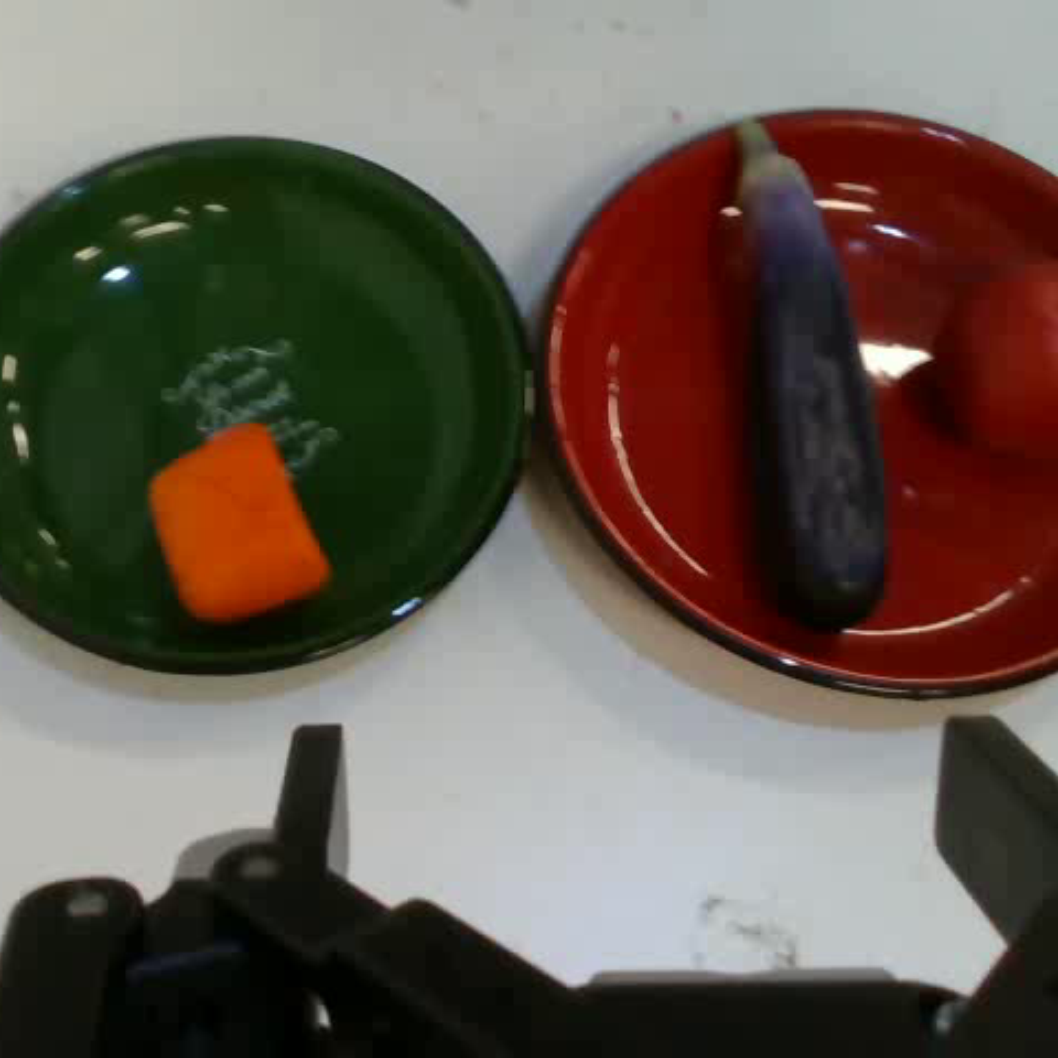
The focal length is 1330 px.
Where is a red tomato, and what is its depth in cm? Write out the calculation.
Pixel: (1026, 353)
Edges: (1010, 267), (1010, 457)
Span in the image = 457 - 267 = 190 px
Real span ≈ 7.0 cm
Distance = focal length · real span / span in the image = 1330 · 7.0 / 190 = 49.0 cm
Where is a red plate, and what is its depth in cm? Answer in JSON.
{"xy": [655, 571], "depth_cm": 46.6}
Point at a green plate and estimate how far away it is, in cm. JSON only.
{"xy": [38, 508], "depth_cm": 49.2}
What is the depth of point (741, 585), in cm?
49.1
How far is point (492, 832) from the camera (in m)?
0.46
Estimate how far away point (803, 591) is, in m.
0.47
